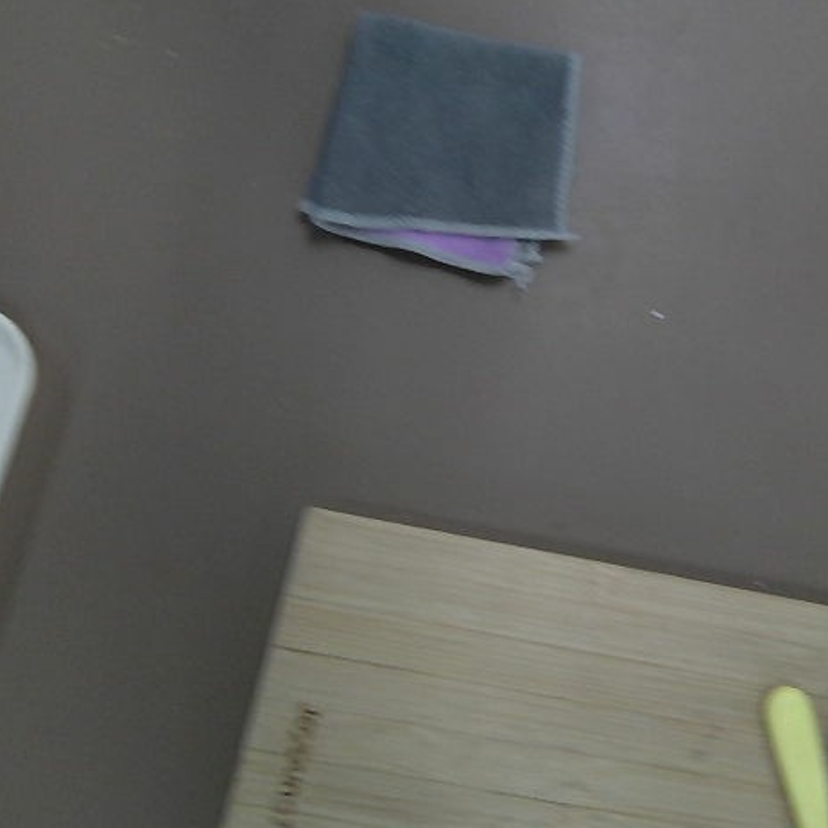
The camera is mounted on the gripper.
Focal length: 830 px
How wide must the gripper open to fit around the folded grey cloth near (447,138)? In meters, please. 0.128 meters
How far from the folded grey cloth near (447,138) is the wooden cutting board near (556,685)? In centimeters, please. 27.8 centimeters
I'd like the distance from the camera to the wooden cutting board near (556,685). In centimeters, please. 38.3 centimeters
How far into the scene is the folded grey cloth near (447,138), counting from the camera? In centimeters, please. 43.3 centimeters
